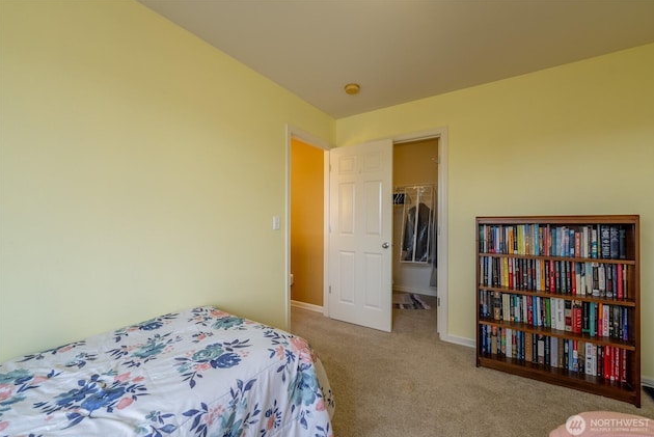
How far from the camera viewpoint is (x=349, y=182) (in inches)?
118

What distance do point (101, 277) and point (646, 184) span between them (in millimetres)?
3404

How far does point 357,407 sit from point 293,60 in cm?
244

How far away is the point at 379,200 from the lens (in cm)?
279

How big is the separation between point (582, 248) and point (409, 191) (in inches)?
97.3

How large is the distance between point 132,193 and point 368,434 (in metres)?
1.82

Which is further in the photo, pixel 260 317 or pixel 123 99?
pixel 260 317

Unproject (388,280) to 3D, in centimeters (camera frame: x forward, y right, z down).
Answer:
(273, 64, 64)

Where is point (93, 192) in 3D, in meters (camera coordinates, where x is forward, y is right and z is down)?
(1.31, -1.15, -0.13)

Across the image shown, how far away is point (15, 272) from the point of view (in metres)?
1.10

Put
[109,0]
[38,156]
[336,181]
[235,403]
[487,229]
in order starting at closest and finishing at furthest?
[235,403], [38,156], [109,0], [487,229], [336,181]

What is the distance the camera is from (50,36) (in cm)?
119

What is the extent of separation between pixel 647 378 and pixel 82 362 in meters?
3.28

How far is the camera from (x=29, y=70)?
3.73 ft

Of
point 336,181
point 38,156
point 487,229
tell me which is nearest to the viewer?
point 38,156

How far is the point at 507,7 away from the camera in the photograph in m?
1.49

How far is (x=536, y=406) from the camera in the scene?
162 centimetres

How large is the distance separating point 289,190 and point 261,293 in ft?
3.10

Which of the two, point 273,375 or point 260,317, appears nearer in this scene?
point 273,375

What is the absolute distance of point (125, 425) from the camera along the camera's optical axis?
2.36ft

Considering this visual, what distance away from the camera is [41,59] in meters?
1.16

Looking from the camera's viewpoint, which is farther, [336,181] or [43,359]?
[336,181]

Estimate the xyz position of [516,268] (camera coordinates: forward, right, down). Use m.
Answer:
(2.03, 1.47, 0.39)
